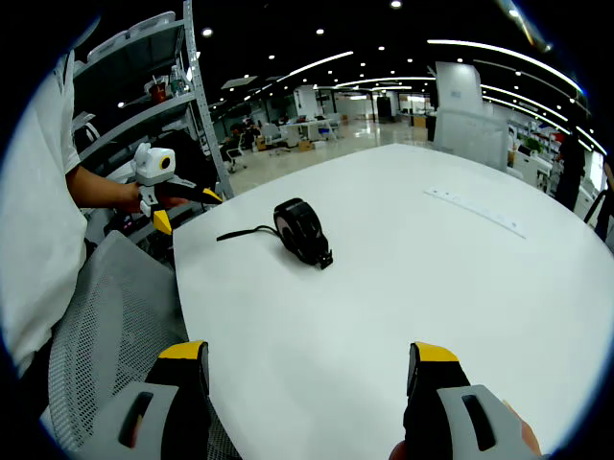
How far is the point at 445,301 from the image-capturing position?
0.200 metres

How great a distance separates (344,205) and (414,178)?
0.803ft

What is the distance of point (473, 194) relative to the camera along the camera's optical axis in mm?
379

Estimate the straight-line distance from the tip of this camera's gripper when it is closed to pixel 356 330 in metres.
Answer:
0.094

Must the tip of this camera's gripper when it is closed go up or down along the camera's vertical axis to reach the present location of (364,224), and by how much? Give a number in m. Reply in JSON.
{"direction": "up", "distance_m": 0.095}

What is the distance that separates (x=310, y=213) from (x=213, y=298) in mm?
202

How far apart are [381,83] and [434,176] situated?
6.559 metres

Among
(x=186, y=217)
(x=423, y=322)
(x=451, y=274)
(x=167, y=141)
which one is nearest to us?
(x=423, y=322)

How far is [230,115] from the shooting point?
4941mm

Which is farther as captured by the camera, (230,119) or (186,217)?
(230,119)

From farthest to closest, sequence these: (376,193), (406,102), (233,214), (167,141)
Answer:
(406,102), (167,141), (233,214), (376,193)

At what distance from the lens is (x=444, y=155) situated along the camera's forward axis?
0.669 m

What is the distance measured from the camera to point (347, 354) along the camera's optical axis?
0.180 metres

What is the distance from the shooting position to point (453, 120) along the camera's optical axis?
0.731 metres

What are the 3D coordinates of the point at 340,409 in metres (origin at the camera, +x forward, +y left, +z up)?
(0.135, -0.027, -0.150)

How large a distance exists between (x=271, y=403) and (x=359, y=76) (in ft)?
23.147

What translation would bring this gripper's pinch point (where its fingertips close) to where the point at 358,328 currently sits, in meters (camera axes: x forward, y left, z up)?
(0.077, -0.048, -0.031)

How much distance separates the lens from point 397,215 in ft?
1.209

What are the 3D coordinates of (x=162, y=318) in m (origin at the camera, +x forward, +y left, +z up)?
(0.241, 0.231, -0.119)

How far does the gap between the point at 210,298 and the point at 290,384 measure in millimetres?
195

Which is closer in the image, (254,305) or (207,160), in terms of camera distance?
(254,305)

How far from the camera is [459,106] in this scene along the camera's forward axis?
2.566 metres

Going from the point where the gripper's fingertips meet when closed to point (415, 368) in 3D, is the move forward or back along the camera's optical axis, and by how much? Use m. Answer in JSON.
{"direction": "back", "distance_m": 0.051}

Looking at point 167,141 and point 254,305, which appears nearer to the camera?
point 254,305

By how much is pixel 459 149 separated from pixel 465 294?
99.4 cm

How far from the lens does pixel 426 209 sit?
36.2 cm

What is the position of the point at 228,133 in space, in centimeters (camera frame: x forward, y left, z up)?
(505.6, 240.4, 323.2)
